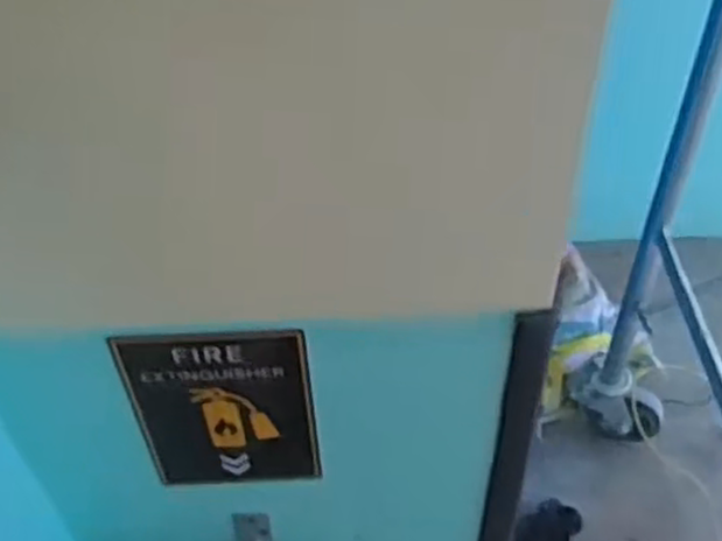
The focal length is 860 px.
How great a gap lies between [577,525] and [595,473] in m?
0.124

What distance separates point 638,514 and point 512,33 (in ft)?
4.191

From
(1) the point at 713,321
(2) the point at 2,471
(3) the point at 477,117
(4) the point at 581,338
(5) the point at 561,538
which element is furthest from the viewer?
(1) the point at 713,321

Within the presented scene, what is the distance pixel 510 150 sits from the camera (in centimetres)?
56.7

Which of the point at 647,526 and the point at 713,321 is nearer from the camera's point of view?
the point at 647,526

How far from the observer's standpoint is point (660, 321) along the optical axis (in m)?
1.716

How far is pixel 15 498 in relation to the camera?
2.166 feet

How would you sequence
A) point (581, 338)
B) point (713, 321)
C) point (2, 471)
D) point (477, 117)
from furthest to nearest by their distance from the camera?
point (713, 321) > point (581, 338) > point (2, 471) > point (477, 117)

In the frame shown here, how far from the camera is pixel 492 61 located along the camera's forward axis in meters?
0.549

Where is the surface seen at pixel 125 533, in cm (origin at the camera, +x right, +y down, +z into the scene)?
(-21.8, 24.4, 80.4)

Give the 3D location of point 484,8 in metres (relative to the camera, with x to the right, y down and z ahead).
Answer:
(0.077, -0.163, 0.533)

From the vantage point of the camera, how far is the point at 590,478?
164.2 centimetres

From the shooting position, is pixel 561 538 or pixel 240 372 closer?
pixel 240 372

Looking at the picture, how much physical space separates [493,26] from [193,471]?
1.303 feet

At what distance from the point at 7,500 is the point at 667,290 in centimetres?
101.9

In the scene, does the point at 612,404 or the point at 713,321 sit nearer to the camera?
the point at 612,404

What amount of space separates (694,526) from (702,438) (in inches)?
6.41

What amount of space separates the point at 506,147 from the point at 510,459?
0.828ft

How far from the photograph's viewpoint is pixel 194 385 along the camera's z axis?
60.0cm

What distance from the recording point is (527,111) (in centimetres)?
55.8

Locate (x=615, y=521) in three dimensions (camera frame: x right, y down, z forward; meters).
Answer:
(0.478, 0.473, 1.600)

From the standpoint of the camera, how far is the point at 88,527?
75.1cm

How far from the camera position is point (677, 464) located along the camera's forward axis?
61.98 inches
